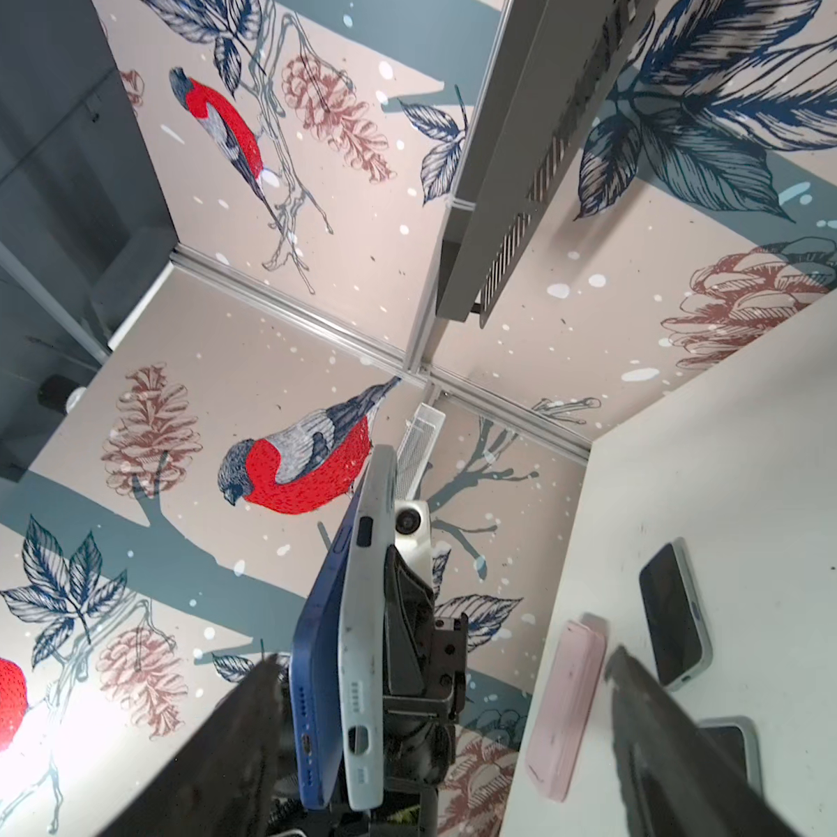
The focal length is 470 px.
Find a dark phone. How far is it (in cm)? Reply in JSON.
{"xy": [679, 635], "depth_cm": 50.8}
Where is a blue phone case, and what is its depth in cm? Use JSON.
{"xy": [316, 699], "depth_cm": 13.6}
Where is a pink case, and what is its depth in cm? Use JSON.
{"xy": [581, 649], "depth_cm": 65.2}
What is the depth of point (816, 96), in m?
0.402
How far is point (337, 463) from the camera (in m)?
0.924
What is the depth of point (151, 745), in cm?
72.3
